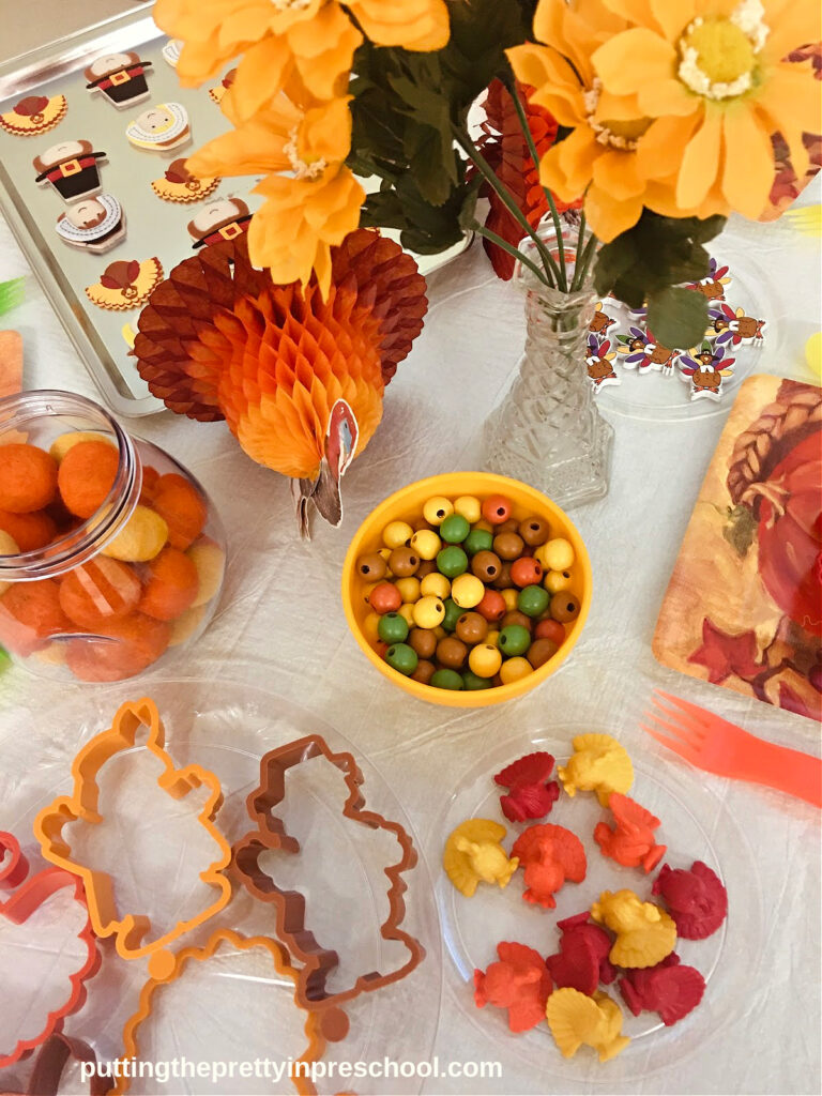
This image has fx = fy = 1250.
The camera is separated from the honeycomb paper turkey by 491 millimeters.
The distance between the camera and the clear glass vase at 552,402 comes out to 533 millimeters.
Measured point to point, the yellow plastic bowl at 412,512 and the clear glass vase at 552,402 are 77 millimeters apart.
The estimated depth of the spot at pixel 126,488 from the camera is 475 millimeters.
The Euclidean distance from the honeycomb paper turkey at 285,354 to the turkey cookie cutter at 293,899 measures 214 millimeters.
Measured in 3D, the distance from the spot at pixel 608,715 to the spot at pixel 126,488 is 219 millimeters.
